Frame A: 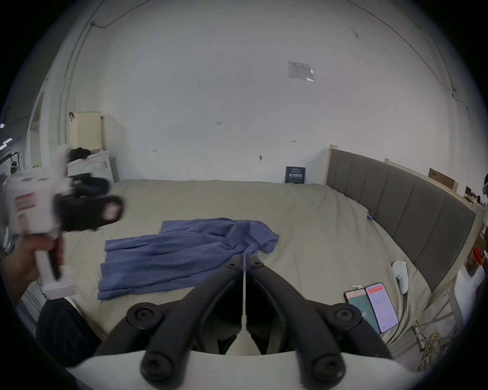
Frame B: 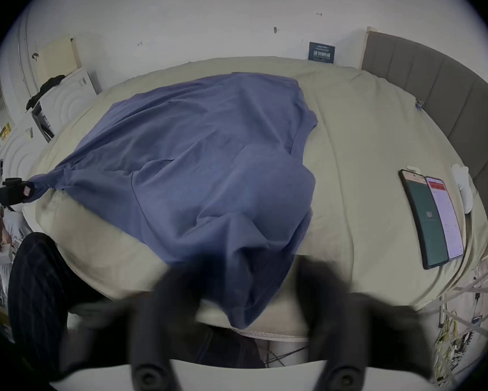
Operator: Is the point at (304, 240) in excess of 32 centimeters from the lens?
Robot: No.
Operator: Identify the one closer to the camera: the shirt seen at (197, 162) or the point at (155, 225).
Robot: The point at (155, 225).
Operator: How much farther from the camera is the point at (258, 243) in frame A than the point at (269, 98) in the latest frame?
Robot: 15.7 centimeters.
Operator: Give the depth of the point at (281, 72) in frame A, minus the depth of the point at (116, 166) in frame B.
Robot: 64.8 centimeters.
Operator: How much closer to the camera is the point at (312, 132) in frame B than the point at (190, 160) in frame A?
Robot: 95.4 centimeters.
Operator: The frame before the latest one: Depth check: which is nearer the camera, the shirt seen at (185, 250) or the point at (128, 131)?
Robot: The shirt seen at (185, 250).
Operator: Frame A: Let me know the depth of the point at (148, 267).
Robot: 33.3 centimeters.
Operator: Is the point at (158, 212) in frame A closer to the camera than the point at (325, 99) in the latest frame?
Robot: No.
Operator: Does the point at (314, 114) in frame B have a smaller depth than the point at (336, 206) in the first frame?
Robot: Yes.
